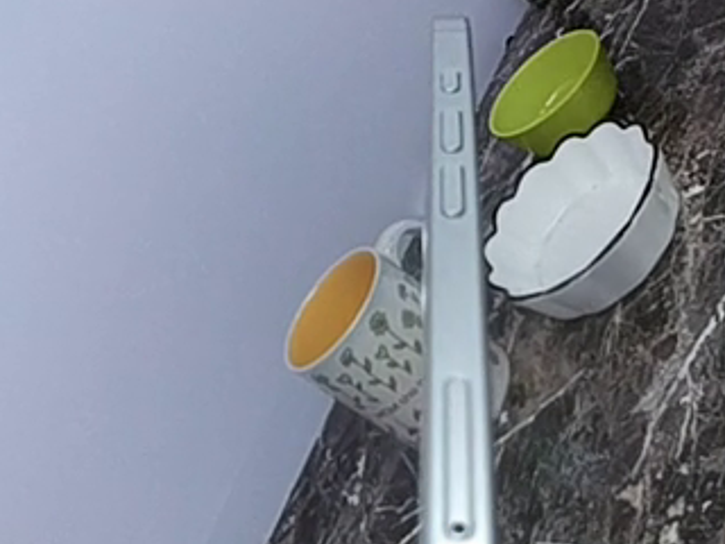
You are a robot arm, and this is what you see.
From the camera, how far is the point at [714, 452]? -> 32.4 centimetres.
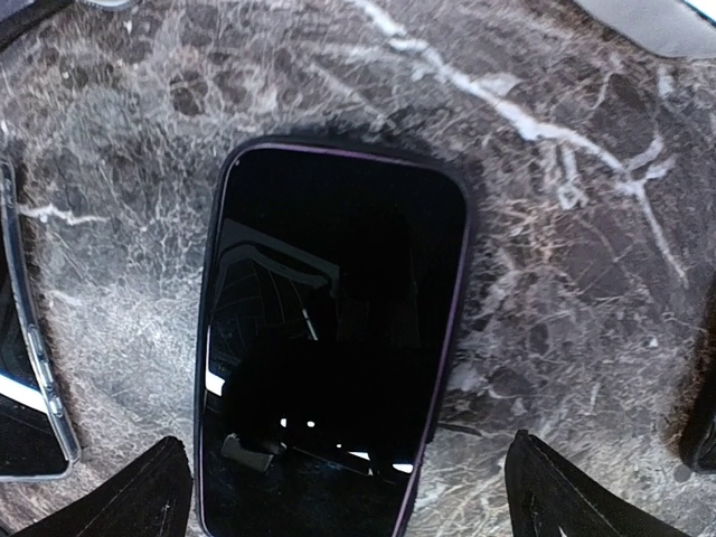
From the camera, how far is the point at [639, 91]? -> 10.2 centimetres.
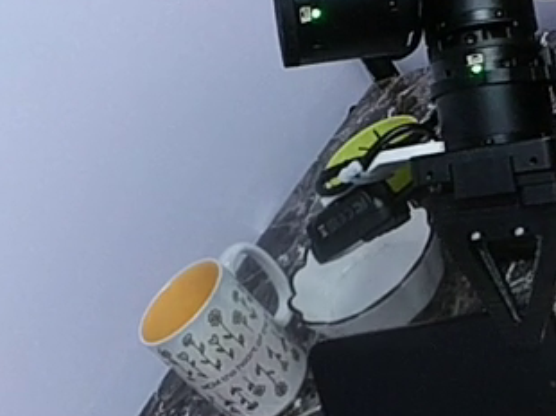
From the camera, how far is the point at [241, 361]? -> 44.9 centimetres.
